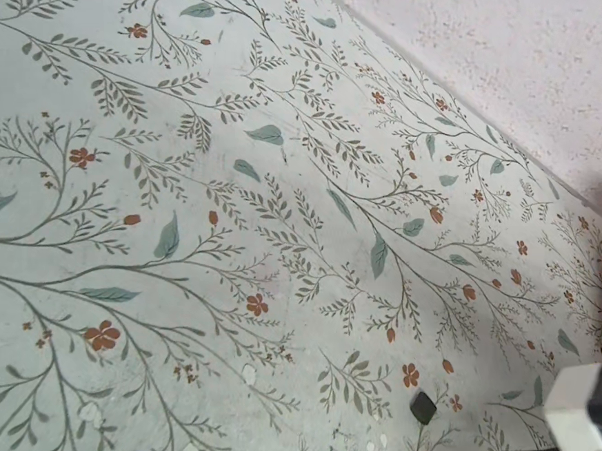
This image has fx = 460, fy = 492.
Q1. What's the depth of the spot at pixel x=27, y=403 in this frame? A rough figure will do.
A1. approx. 26 centimeters

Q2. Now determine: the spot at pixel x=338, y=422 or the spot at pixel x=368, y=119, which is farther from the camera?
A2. the spot at pixel x=368, y=119

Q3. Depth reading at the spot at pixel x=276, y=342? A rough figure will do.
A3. approx. 32 centimeters

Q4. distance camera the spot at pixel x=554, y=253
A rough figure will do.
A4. approx. 48 centimeters

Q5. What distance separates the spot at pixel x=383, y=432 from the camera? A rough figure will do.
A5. approx. 32 centimeters

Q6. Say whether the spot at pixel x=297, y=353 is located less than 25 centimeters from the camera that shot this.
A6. no

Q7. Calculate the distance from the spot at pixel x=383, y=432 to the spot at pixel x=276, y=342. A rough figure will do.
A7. approx. 10 centimeters

